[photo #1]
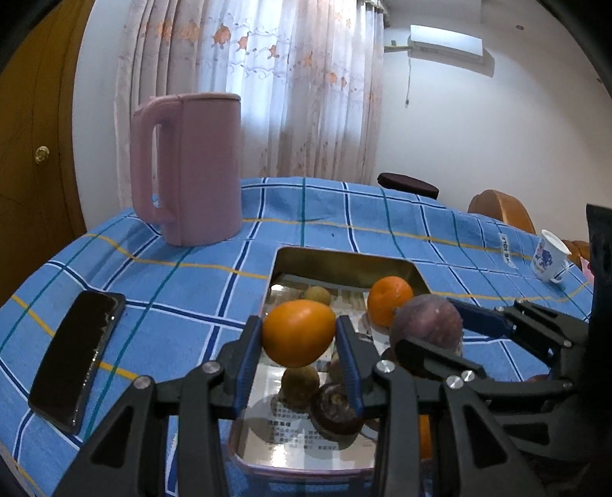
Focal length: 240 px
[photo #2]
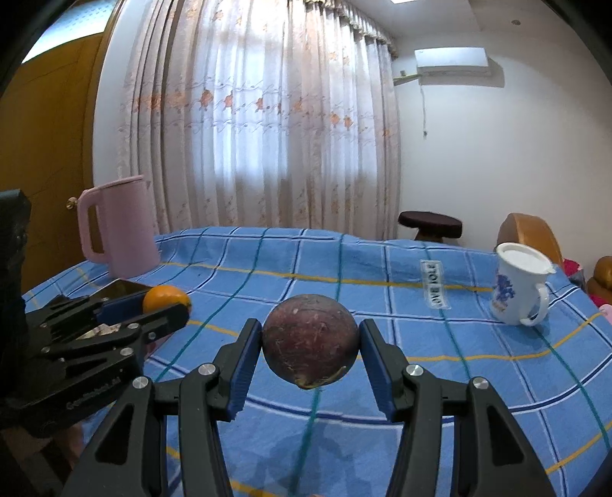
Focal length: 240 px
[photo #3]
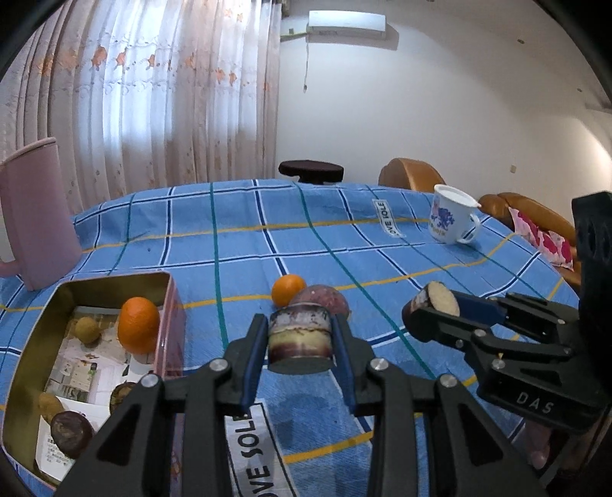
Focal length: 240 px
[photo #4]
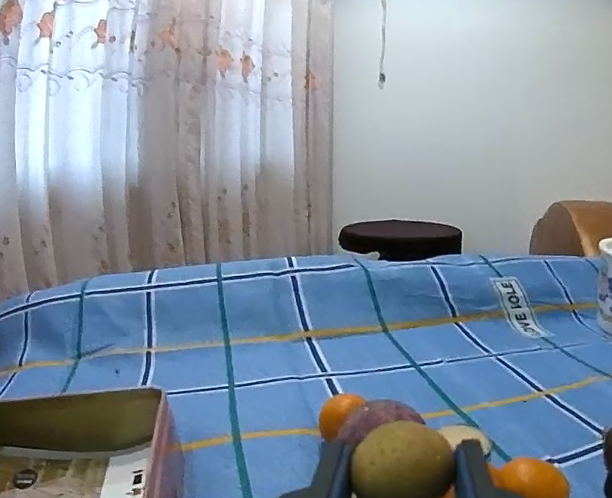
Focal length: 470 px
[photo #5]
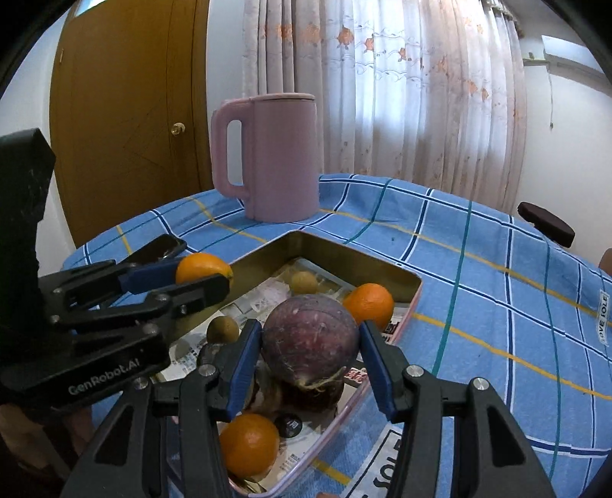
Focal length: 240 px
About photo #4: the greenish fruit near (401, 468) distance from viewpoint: 10.0 cm
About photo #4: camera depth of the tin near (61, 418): 25.9 cm
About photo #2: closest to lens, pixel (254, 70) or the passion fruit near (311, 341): The passion fruit near (311, 341)
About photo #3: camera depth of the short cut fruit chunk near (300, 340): 10.2 cm
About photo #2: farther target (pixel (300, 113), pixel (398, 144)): Pixel (398, 144)
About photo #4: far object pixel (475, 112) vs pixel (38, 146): Pixel (475, 112)
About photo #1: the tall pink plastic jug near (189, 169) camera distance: 26.6 cm
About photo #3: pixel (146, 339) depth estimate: 14.5 cm
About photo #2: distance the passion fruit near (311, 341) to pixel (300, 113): 154.9 cm
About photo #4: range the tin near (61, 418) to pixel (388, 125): 257.3 cm
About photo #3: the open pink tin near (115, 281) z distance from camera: 17.4 cm
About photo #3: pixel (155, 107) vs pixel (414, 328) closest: Pixel (414, 328)
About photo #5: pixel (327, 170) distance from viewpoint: 102.9 cm
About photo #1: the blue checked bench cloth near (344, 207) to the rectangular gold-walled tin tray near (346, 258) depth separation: 17.6 cm
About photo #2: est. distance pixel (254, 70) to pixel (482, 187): 218.3 cm
